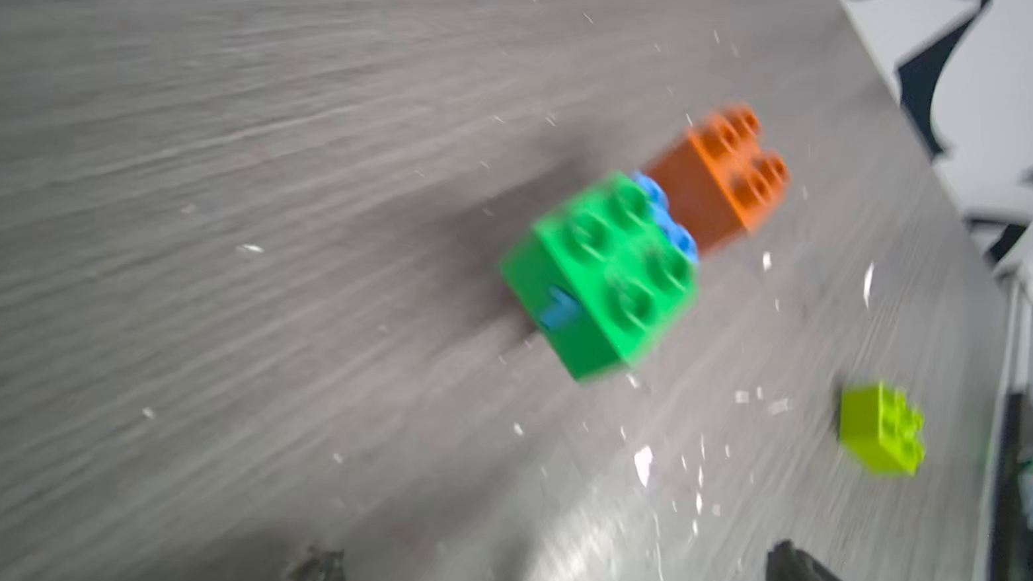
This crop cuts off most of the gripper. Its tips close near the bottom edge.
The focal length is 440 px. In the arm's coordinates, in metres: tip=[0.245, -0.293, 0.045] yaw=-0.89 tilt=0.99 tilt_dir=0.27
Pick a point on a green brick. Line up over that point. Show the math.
Green brick: at (601, 275)
Spot straight below the gripper: (498, 569)
Offset right in the picture ≈ -0.006 m, after correcting for the viewing angle (in raw pixels, the point is right of the landing spot)
Offset up in the picture ≈ 0.053 m
Picture right, in the arm's axes = (cos(yaw), sin(yaw)) = (cos(-0.89), sin(-0.89)) = (0.629, -0.777)
Picture up, in the arm's axes = (-sin(yaw), cos(yaw)) = (0.777, 0.629)
Move = offset right × picture right + offset up × picture up = -0.006 × (0.629, -0.777) + 0.053 × (0.777, 0.629) = (0.037, 0.038) m
New position = tip + move = (0.245, -0.293) + (0.037, 0.038) = (0.282, -0.255) m
Distance to move = √(0.037² + 0.038²) = 0.053 m
Lined up before moving (within 0.02 m)? 0.053 ≥ 0.02, so no
